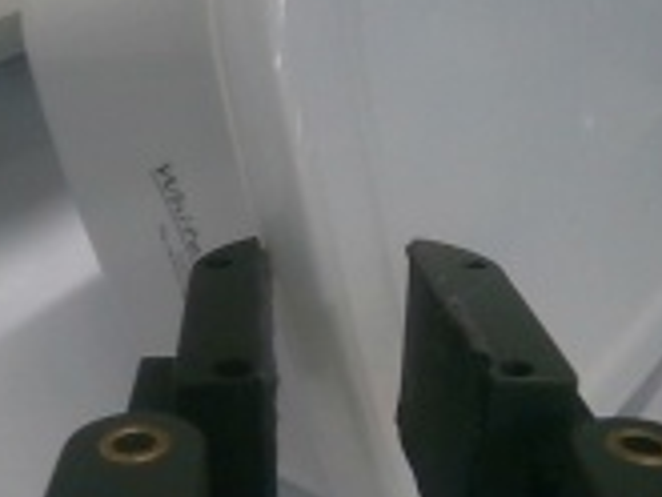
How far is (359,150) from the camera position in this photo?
111 mm

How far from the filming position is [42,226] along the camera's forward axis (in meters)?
0.190

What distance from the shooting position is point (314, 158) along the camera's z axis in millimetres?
106

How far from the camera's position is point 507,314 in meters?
0.089

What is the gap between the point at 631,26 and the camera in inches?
6.87

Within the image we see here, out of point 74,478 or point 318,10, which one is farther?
point 318,10

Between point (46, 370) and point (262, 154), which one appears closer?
point (262, 154)

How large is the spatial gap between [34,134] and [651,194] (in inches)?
5.46

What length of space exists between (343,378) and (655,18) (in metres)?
0.108

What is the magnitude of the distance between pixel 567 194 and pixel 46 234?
10.9 centimetres

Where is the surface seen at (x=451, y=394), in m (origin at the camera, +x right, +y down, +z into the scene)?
(0.012, 0.015, 0.086)

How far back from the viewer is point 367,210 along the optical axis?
11.3 cm

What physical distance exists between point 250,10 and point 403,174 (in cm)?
4.0

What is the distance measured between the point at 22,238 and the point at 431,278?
0.118 m

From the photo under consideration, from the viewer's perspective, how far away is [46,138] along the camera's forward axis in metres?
0.205

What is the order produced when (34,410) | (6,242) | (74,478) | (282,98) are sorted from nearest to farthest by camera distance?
1. (74,478)
2. (282,98)
3. (34,410)
4. (6,242)

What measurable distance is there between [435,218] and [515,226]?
0.084ft

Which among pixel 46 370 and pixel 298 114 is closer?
pixel 298 114

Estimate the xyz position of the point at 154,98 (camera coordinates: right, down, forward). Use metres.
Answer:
(-0.025, -0.021, 0.123)

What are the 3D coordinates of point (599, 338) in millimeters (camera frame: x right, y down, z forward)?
(57, 19, 187)

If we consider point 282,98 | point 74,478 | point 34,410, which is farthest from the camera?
point 34,410

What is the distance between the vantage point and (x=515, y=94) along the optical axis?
0.153 meters

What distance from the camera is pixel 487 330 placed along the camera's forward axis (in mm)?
85
